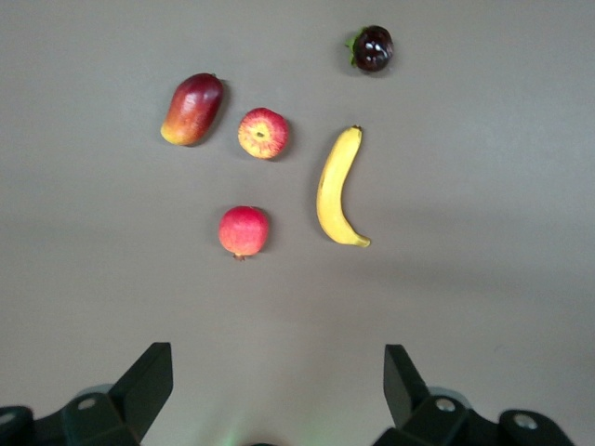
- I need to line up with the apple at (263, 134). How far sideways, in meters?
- Left: 0.044 meters.
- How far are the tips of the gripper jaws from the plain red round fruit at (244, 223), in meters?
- 0.395 meters.
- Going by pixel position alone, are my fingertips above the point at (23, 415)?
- Yes.
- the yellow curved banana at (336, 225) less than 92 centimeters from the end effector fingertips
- Yes.
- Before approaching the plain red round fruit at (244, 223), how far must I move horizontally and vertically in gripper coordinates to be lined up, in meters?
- Left: 0.074 meters / up: 0.034 meters.
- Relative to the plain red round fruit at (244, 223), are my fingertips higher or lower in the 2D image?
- Lower.
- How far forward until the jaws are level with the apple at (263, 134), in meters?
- 0.370 meters.
